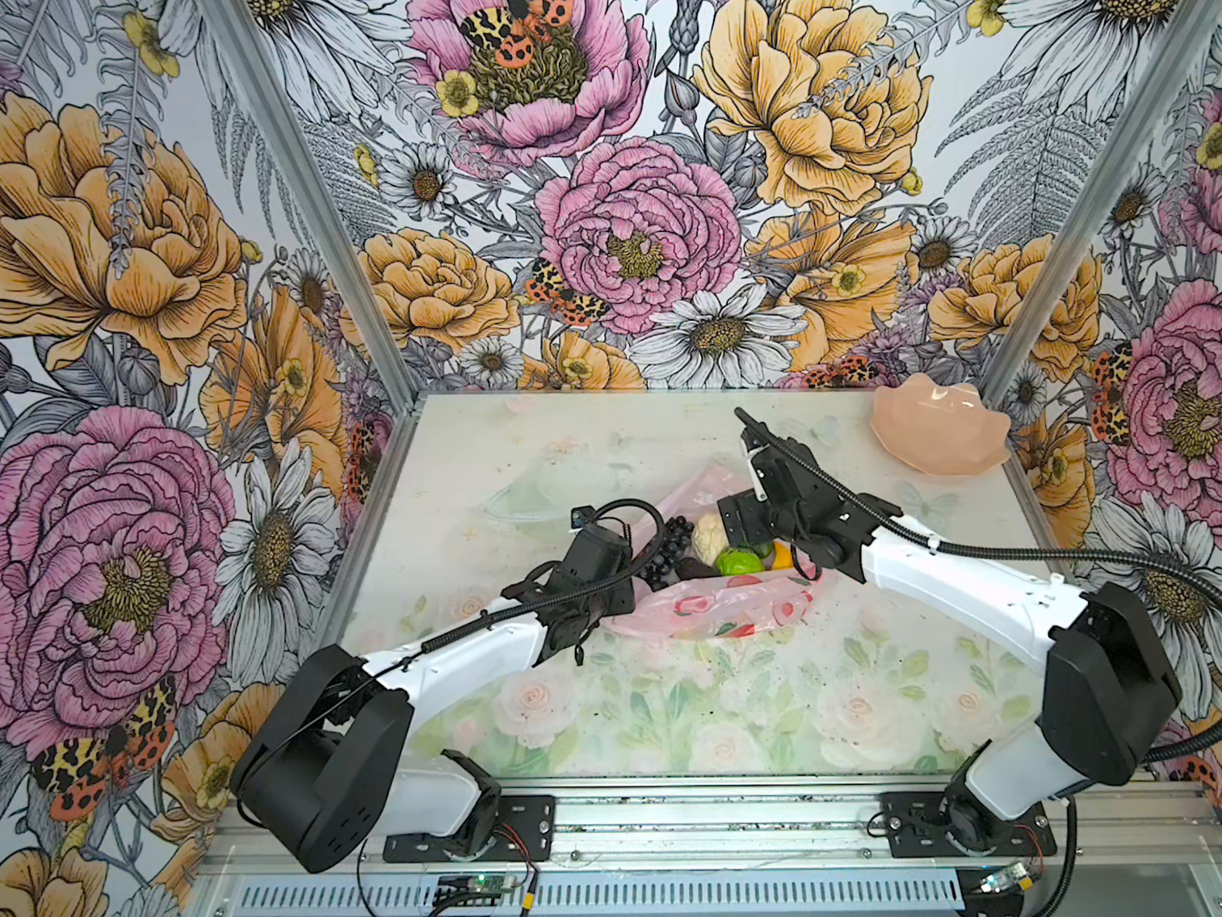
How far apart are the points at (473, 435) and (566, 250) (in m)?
0.40
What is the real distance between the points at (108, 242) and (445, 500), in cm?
57.3
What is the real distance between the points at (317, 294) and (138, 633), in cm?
55.1
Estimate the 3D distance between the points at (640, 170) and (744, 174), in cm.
16.0
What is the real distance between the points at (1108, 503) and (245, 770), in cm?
111.5
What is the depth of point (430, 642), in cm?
51.9
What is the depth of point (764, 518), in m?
0.77
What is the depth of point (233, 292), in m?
0.79
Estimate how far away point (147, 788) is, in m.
0.66
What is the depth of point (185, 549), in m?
0.71
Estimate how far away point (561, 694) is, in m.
0.86
